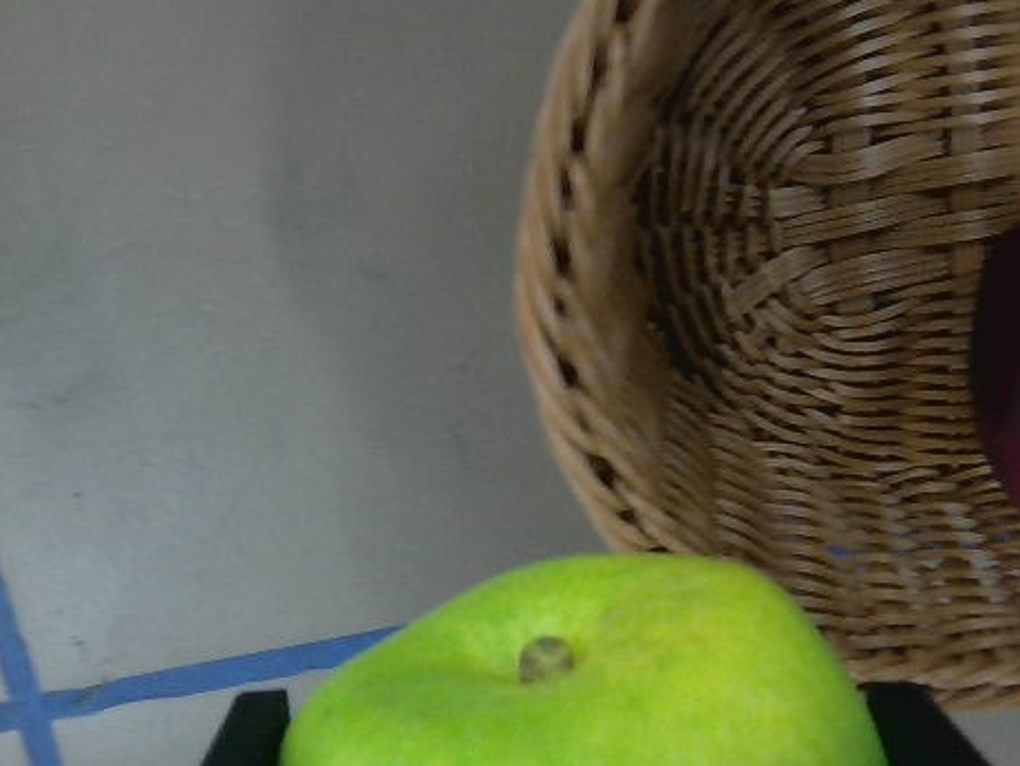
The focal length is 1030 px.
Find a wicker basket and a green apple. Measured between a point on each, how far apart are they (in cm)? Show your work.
Wicker basket: pixel (857, 40), depth ≈ 27.5 cm
Green apple: pixel (597, 714), depth ≈ 12.3 cm
Difference in the image plane ≈ 15.2 cm
Depth difference = 27.5 − 12.3 = 15.2 cm
Total distance = √(difference in the image plane² + depth difference²) = √(15.2² + 15.2²) = 21.5 cm
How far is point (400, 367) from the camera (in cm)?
29.7
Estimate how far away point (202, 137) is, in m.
0.280
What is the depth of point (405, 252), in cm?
29.0
